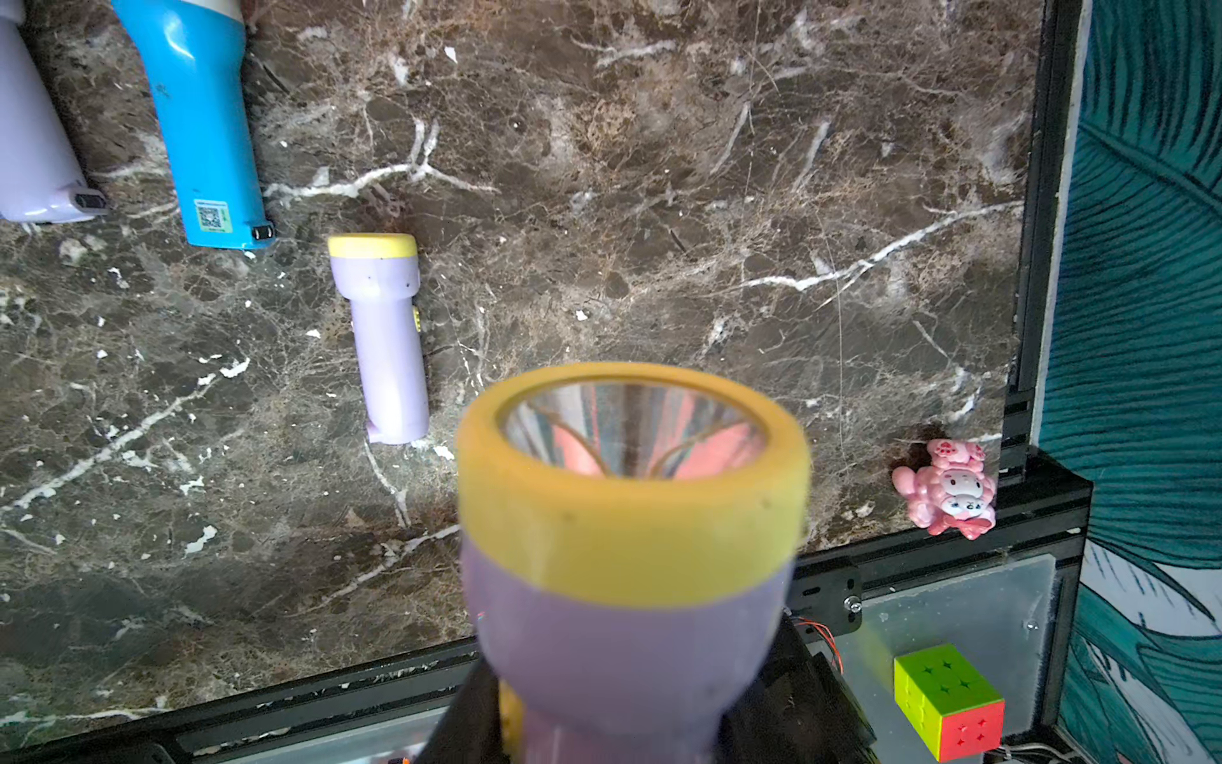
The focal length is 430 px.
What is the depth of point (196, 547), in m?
0.322
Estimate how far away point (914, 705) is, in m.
0.387
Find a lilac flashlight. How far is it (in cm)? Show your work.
Position in the image: (375, 266)
Opposite edges: (371, 233), (394, 443)
Size in pixels = √((394 − 371)² + (443 − 233)²) = 211 px
Physical size ≈ 11.8 cm
Depth = focal length × physical size ÷ size in pixels = 430 × 11.8 ÷ 211 = 24.0 cm
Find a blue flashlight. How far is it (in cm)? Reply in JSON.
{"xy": [188, 35], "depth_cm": 20.3}
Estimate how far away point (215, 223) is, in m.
0.234
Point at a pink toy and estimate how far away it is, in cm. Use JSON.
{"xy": [948, 491], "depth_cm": 31.9}
